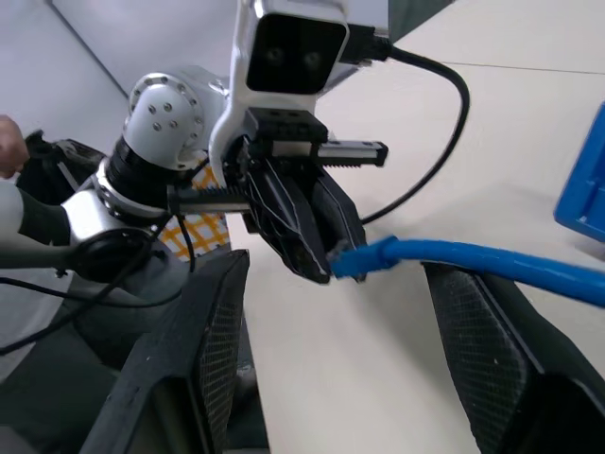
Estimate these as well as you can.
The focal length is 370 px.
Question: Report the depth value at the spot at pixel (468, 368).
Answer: 7.4 centimeters

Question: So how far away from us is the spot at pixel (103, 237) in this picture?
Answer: 29.1 centimeters

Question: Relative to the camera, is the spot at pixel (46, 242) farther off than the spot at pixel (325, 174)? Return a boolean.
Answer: true

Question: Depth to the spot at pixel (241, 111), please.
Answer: 17.6 centimeters

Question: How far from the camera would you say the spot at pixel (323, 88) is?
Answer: 17.7 centimeters

